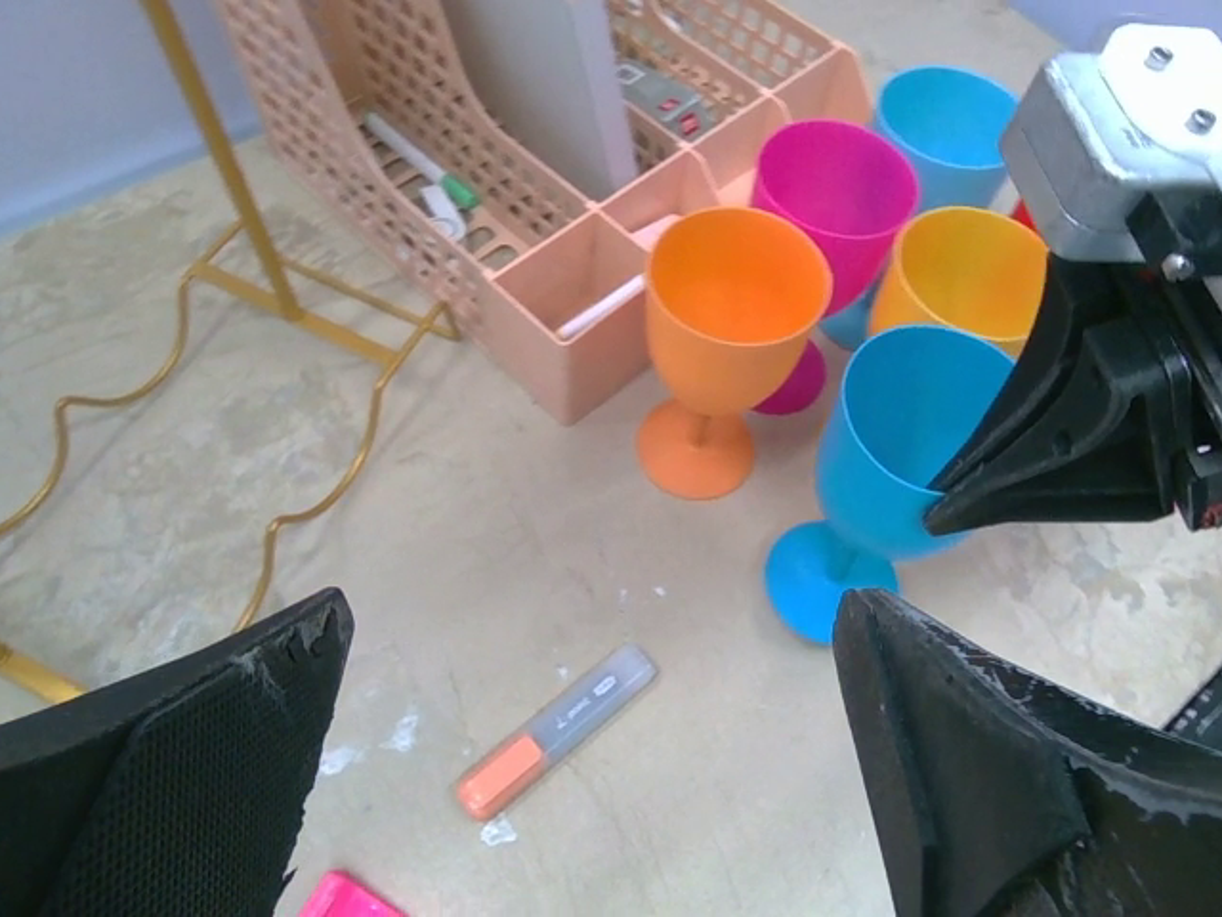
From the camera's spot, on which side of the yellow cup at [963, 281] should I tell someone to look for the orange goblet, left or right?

left

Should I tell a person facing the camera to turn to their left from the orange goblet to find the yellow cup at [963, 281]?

yes

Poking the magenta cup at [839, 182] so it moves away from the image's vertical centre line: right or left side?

left

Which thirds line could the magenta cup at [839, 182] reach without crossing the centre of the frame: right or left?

right

